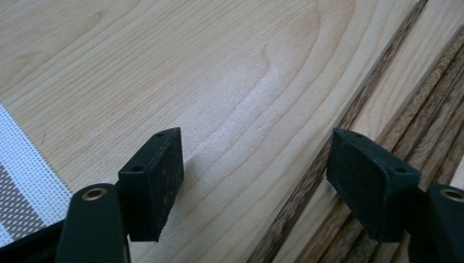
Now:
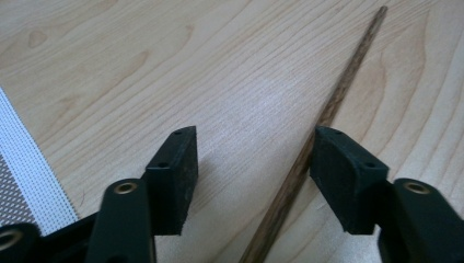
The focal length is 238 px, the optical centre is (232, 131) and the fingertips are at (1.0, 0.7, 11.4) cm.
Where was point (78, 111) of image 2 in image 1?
[35, 66]
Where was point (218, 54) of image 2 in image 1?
[169, 10]
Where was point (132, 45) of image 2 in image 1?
[87, 7]
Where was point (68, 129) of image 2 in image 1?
[26, 82]
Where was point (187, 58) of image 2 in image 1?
[140, 15]
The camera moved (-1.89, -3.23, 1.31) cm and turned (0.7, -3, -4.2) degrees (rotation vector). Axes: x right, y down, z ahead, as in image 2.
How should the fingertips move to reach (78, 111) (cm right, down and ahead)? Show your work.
In image 1: (35, 66)
Lens distortion: small
With the camera's turn undone = (35, 66) rotated by (-0.7, 3, 4.2) degrees = (61, 58)
Disparity in y = 58 − 111 = -53 px
Pixels from centre = 58 − 131 = -73 px
Depth = (focal length × move down − pixels from centre × move ahead) / disparity = (238 × (-3.23) − (-73) × 1.31) / (-53) = (-768.74 − (-95.63)) / (-53) = -673.11 / (-53) = 12.7 cm
Right of the camera = (x − centre x) × depth / focal length = (78 − 232) × 12.7 / 238 = -8.2 cm
Down from the camera = (y − centre y) × depth / focal length = (111 − 131) × 12.7 / 238 = -1.1 cm
From the fingertips = (right, down, depth) − fingertips = (-8.2, -1.1, 12.7) − (1.0, 0.7, 11.4) = (-9.2, -1.8, 1.3) cm
Between the fingers? no
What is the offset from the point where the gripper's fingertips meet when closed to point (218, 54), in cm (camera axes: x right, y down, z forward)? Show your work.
In image 1: (169, 10)
Lens distortion: small
With the camera's turn undone = (169, 10) rotated by (-0.7, 3, 4.2) degrees = (191, 11)
Disparity in y = 11 − 54 = -43 px
Pixels from centre = 11 − 131 = -120 px
Depth = (focal length × move down − pixels from centre × move ahead) / disparity = (238 × (-3.23) − (-120) × 1.31) / (-43) = (-768.74 − (-157.2)) / (-43) = -611.54 / (-43) = 14.2 cm
Right of the camera = (x − centre x) × depth / focal length = (218 − 232) × 14.2 / 238 = -0.8 cm
Down from the camera = (y − centre y) × depth / focal length = (54 − 131) × 14.2 / 238 = -4.6 cm
From the fingertips = (right, down, depth) − fingertips = (-0.8, -4.6, 14.2) − (1.0, 0.7, 11.4) = (-1.8, -5.3, 2.8) cm
Between the fingers? no
